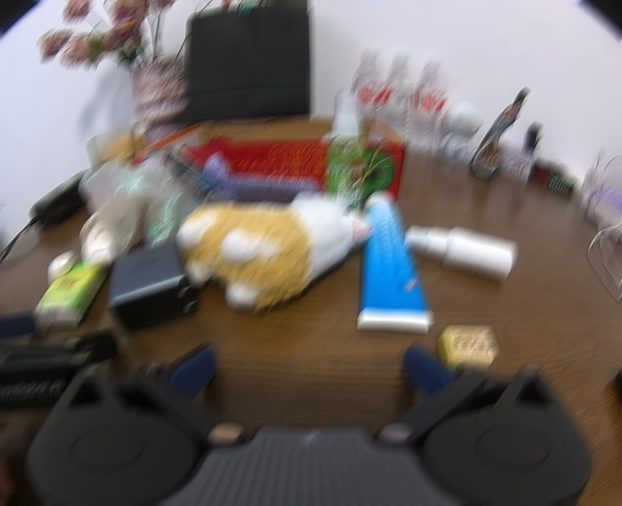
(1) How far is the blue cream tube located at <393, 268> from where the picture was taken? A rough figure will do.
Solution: 8 in.
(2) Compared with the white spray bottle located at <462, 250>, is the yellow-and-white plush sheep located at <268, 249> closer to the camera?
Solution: Yes.
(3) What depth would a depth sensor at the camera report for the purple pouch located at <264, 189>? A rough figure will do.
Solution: 9 in.
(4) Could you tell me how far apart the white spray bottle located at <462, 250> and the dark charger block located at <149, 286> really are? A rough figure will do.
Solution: 9 in.
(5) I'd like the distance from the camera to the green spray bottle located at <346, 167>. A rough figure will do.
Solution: 8 in.
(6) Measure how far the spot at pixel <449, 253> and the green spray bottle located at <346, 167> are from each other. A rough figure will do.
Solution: 4 in.
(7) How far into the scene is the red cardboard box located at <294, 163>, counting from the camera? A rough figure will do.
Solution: 11 in.
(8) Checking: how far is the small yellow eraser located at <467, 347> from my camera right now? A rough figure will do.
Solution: 6 in.
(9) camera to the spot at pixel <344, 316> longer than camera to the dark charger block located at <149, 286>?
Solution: Yes.
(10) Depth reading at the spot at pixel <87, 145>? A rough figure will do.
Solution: 24 in.
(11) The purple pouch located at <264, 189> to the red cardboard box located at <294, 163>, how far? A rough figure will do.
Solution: 3 in.
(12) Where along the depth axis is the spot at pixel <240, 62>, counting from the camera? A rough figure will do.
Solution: 16 in.
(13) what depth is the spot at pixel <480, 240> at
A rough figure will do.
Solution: 8 in.
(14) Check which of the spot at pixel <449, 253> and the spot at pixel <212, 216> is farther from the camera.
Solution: The spot at pixel <449, 253>.
